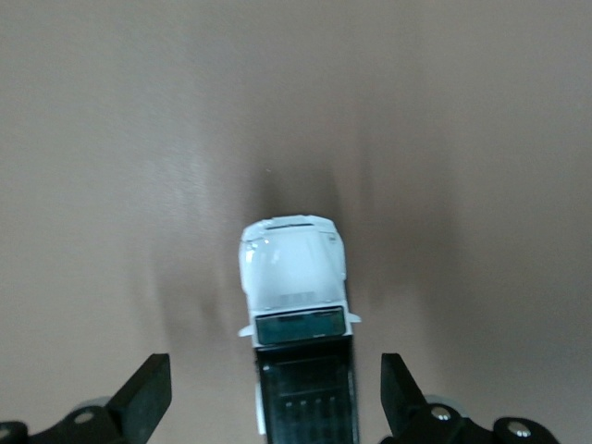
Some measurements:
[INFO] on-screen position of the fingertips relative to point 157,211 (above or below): below
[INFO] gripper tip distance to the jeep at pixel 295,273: 4 centimeters
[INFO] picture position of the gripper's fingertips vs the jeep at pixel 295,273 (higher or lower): lower
